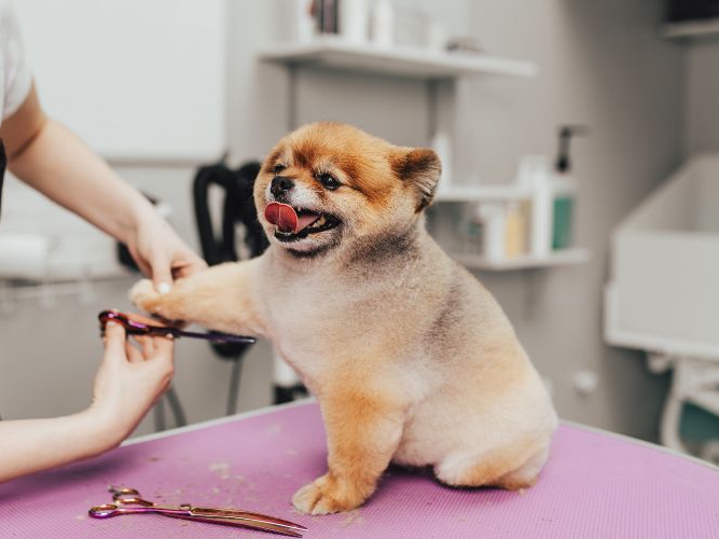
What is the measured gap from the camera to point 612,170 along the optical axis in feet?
9.51

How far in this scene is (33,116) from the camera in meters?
0.93

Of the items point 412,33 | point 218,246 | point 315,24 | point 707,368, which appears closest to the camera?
point 218,246

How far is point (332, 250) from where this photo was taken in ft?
2.29

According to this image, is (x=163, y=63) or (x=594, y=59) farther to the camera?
(x=594, y=59)

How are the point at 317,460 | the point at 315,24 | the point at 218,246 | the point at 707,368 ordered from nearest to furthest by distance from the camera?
1. the point at 317,460
2. the point at 218,246
3. the point at 315,24
4. the point at 707,368

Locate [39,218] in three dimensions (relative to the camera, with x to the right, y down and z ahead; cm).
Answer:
(-66, -11, 149)

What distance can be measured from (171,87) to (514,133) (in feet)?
4.17

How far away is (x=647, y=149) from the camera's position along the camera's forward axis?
10.1 ft

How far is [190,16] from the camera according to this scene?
1.68 meters

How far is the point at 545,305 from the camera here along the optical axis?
2.66m

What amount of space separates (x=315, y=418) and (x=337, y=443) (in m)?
0.38

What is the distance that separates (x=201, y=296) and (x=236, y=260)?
657mm

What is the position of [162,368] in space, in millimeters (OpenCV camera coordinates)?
(-219, 109, 810)

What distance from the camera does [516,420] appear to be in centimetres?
78

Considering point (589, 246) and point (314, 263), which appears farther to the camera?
point (589, 246)

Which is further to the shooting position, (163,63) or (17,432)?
(163,63)

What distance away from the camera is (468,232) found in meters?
2.29

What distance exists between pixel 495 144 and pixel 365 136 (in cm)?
183

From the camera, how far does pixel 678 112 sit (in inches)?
128

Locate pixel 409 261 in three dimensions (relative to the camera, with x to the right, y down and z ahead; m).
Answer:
(0.05, -0.01, 0.74)

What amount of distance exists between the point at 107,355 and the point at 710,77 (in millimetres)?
3109

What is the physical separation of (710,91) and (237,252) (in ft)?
8.03
